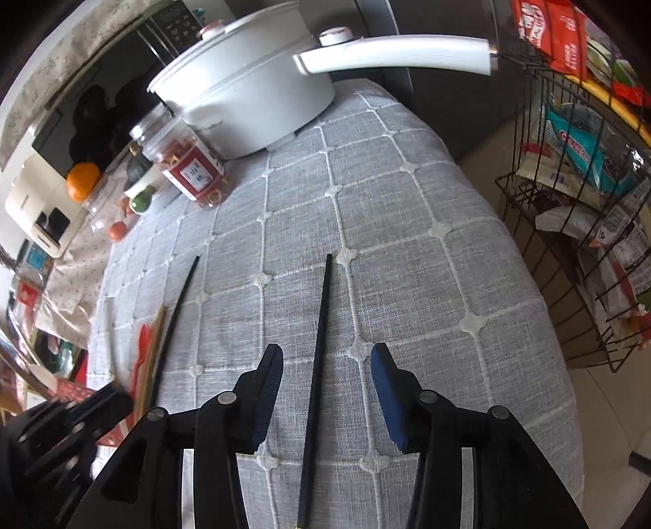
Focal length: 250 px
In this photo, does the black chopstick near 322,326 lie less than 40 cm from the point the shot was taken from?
Yes.
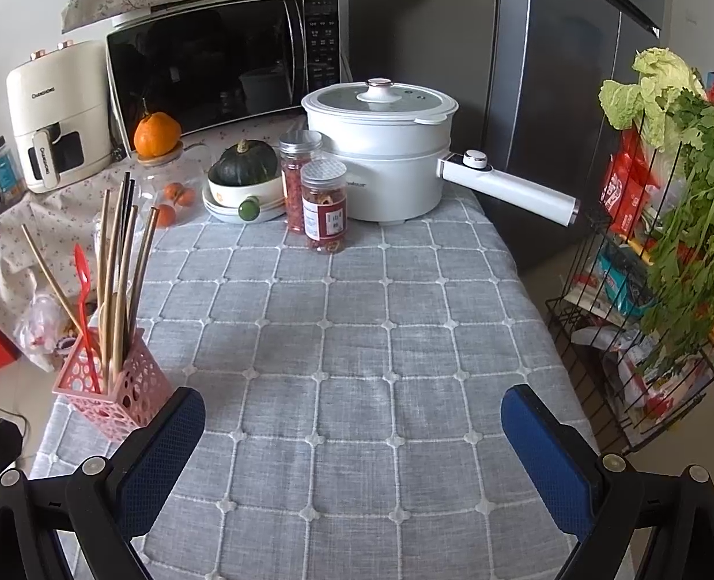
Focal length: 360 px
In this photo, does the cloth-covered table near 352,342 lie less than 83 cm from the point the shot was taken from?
Yes.
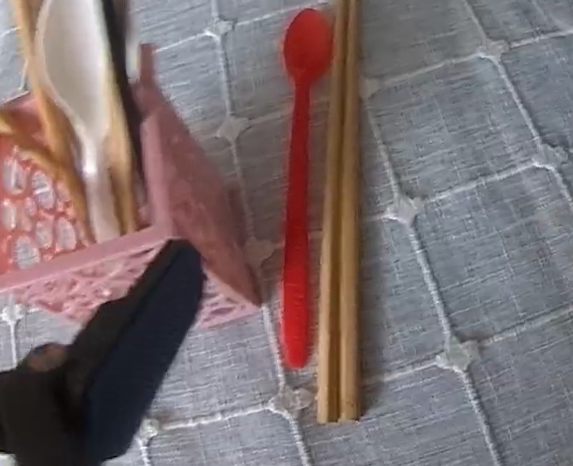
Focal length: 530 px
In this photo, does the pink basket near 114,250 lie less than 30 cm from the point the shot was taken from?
Yes.
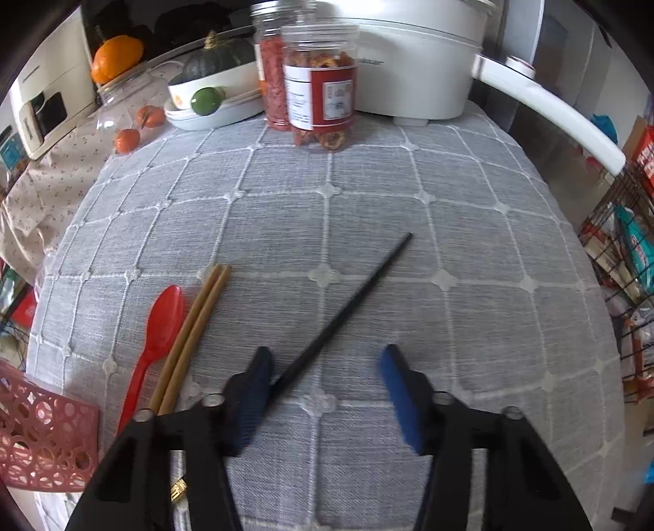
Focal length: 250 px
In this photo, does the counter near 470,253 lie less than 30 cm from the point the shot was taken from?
Yes.
